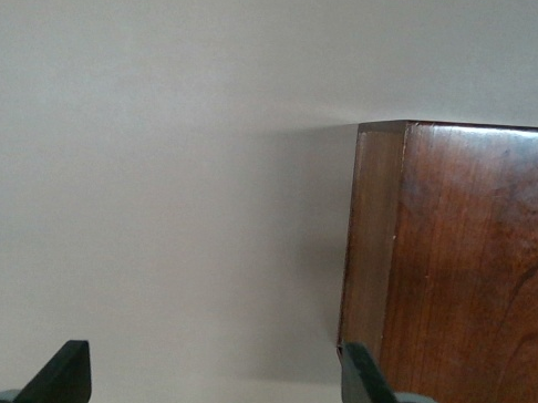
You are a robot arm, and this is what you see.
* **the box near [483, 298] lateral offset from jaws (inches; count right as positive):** +9.9
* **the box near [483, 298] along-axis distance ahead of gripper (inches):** 10.3
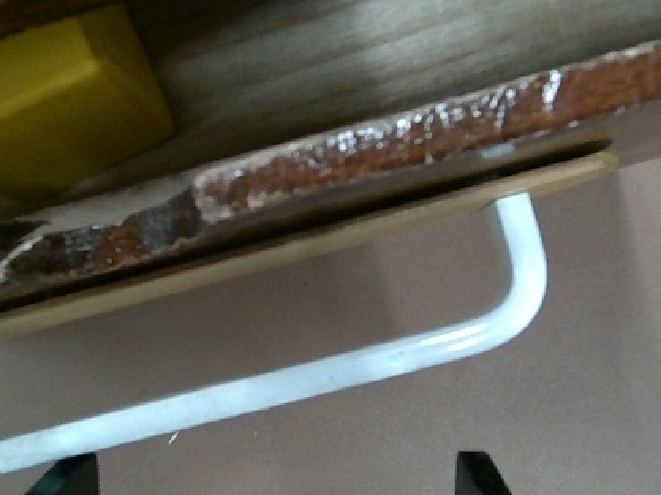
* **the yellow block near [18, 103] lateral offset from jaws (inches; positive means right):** -1.8
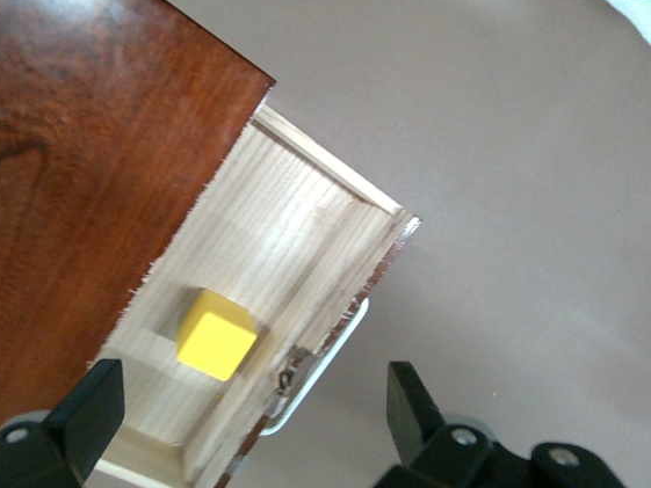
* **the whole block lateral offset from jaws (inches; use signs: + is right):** -1.7
